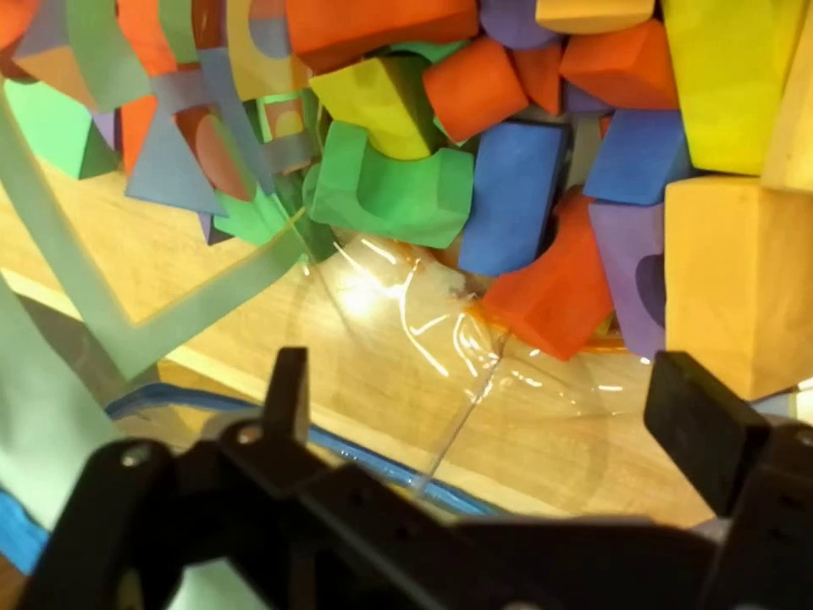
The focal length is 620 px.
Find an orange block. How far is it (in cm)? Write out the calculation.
Location: (616, 62)
Edges: (570, 81), (670, 62)
Apparent size = sqrt((670 - 570)^2 + (81 - 62)^2) = 102 px
Real size ≈ 3.7 cm
Depth = focal length * real size / apparent size = 620 * 3.7 / 102 = 22.5 cm
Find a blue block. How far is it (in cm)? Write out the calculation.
Location: (642, 162)
Edges: (638, 204), (640, 110)
Apparent size = sqrt((640 - 638)^2 + (204 - 110)^2) = 94 px
Real size ≈ 3.9 cm
Depth = focal length * real size / apparent size = 620 * 3.9 / 94 = 25.7 cm
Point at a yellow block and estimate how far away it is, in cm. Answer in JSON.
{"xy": [743, 230], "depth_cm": 21.1}
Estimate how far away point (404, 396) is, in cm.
41.7
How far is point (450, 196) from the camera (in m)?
0.304
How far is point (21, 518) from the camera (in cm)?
18.2
